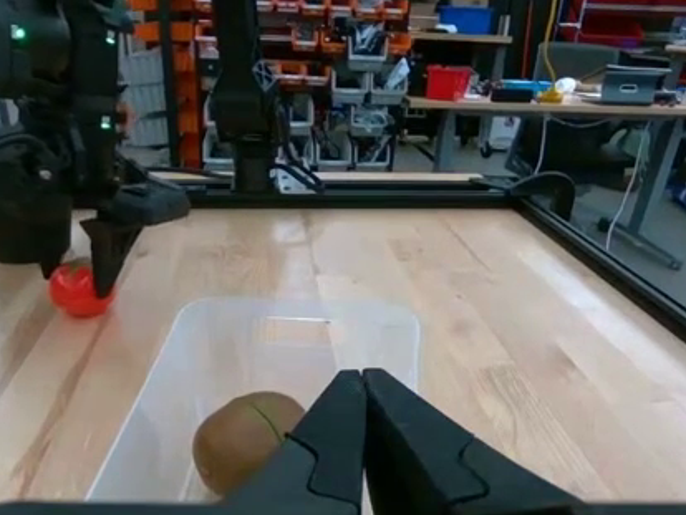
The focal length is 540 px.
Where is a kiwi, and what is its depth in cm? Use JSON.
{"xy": [241, 434], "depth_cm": 27.7}
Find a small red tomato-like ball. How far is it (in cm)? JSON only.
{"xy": [70, 285], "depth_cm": 44.0}
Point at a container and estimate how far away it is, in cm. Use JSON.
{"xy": [247, 345], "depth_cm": 42.3}
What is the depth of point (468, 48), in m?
3.483
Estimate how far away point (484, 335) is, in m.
0.460
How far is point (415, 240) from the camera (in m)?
0.638
